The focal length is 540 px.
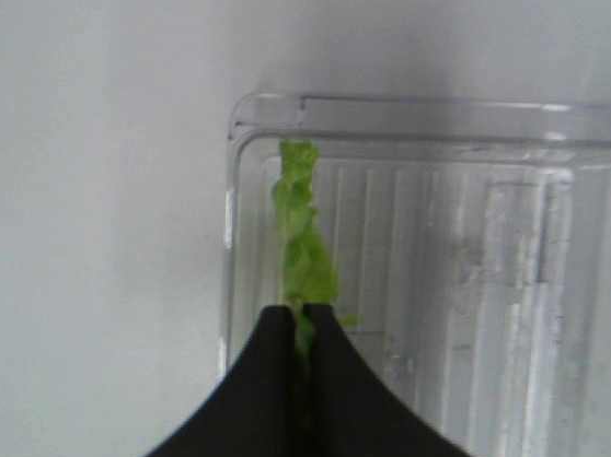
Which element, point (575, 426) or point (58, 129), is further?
point (575, 426)

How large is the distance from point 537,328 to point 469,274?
0.03 m

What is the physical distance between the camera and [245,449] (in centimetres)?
6.8

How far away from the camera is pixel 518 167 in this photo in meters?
0.20

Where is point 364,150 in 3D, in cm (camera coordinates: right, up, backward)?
(2.2, 2.9, -20.1)

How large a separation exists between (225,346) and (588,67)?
0.562 ft

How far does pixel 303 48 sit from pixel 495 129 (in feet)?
0.25

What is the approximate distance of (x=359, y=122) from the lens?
0.20 m

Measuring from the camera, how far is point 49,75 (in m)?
0.19

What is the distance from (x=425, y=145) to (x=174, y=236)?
100 mm

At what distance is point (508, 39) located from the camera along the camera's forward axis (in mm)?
199

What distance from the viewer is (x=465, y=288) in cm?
21.1

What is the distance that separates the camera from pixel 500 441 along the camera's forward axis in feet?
0.72

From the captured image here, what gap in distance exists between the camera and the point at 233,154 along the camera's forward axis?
19.8cm

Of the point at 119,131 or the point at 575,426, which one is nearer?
the point at 119,131

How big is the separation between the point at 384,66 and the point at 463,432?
145 mm

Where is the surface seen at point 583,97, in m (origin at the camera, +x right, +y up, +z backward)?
(0.103, 0.049, -0.203)

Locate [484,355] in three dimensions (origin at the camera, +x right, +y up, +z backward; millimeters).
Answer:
(69, -49, -215)

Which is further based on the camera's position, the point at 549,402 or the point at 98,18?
the point at 549,402

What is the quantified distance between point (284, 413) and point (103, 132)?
0.484ft

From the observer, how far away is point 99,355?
0.21m
